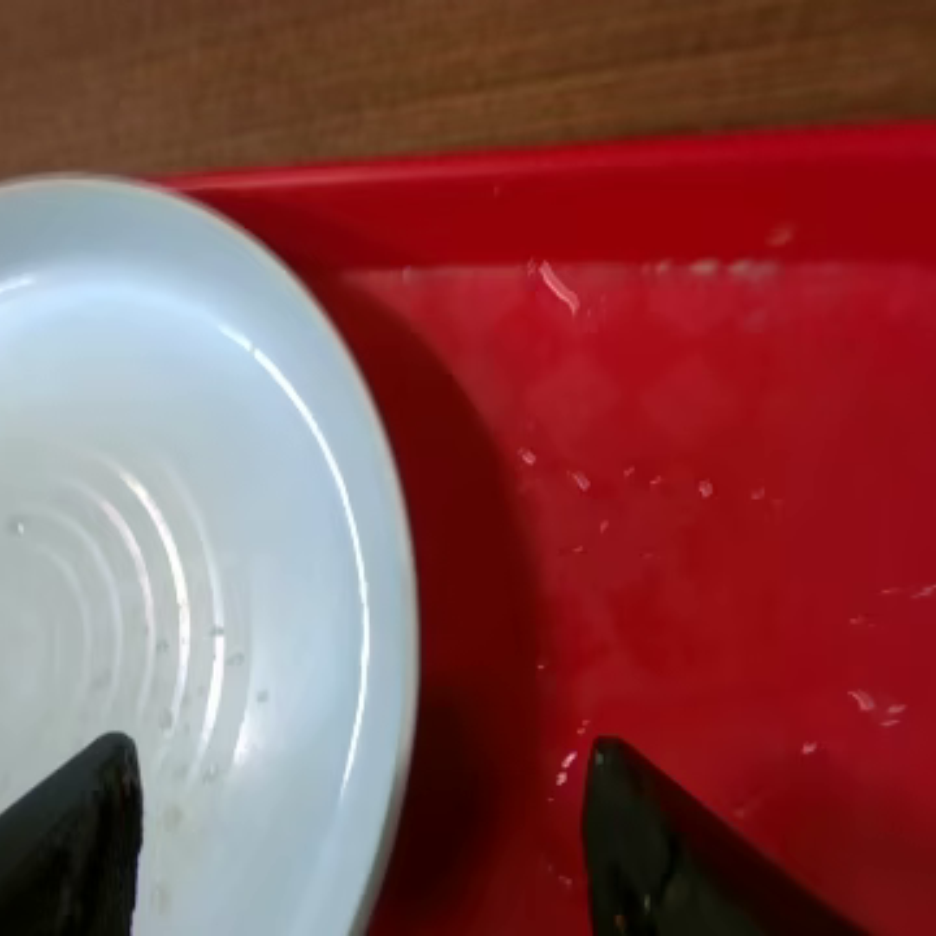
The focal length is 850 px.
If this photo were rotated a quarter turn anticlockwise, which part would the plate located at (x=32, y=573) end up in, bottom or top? bottom
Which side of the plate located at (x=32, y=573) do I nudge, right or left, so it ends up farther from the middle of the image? right
